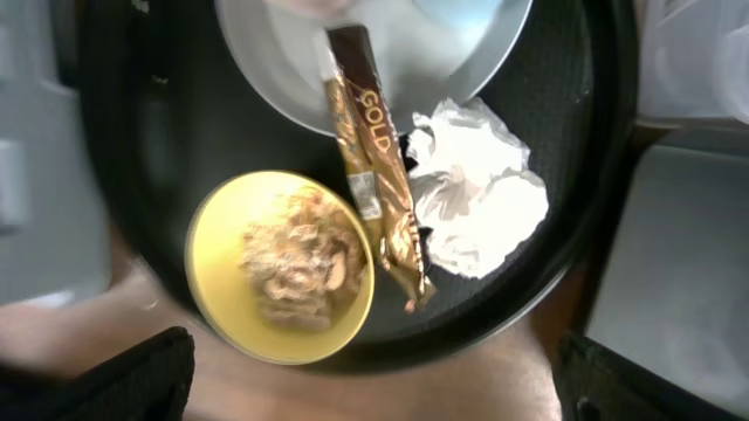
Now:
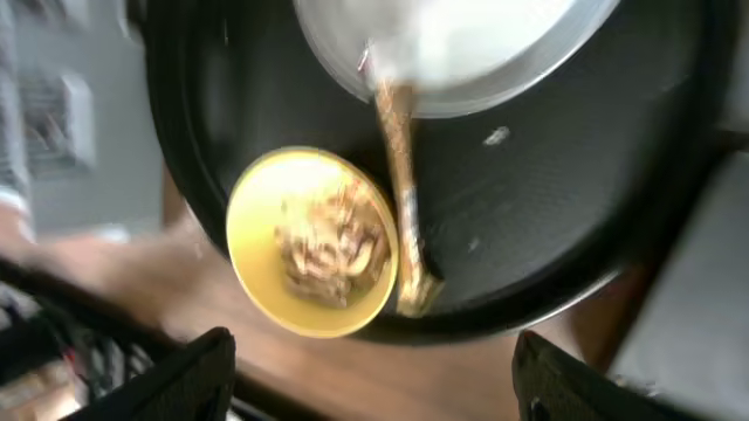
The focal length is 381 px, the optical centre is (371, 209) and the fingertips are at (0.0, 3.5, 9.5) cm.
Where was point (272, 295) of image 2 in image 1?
[246, 327]
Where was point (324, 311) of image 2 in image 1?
[304, 336]
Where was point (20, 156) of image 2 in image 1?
out of view
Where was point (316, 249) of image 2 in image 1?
[287, 269]
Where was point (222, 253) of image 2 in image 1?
[182, 302]
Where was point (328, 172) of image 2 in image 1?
[289, 187]
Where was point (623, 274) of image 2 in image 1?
[572, 270]
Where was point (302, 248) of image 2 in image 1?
[272, 270]
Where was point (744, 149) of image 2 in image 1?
[657, 142]
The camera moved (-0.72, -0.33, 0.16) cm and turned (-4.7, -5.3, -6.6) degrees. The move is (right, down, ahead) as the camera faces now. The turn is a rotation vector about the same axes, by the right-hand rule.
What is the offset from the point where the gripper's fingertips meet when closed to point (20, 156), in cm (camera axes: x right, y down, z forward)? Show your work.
In image 1: out of view, so can't triangulate
Depth by eye ≈ 23.6 cm
Right of the camera ≈ -22.0 cm
Down from the camera ≈ -3.4 cm
From the fingertips = (right, down, depth) - fingertips = (-22.0, -3.4, 23.6) - (0.0, 3.5, 9.5) = (-22.0, -6.9, 14.1) cm
Is that point where the fingertips would close? no
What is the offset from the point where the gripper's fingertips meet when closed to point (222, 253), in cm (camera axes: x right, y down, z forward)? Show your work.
In image 1: (182, 302)
Lens distortion: small
Without the rotation = (182, 302) rotated by (4.7, 5.3, 6.6) degrees = (219, 247)
Disparity in y = 247 - 253 = -6 px, too small to triangulate
Depth by eye ≈ 30.2 cm
Right of the camera = (x - centre x) · depth / focal length = (222 - 371) · 30.2 / 381 = -11.8 cm
Down from the camera = (y - centre y) · depth / focal length = (253 - 209) · 30.2 / 381 = 3.5 cm
From the fingertips = (right, down, depth) - fingertips = (-11.8, 3.5, 30.2) - (0.0, 3.5, 9.5) = (-11.8, 0.0, 20.7) cm
Is that point where the fingertips would close? no
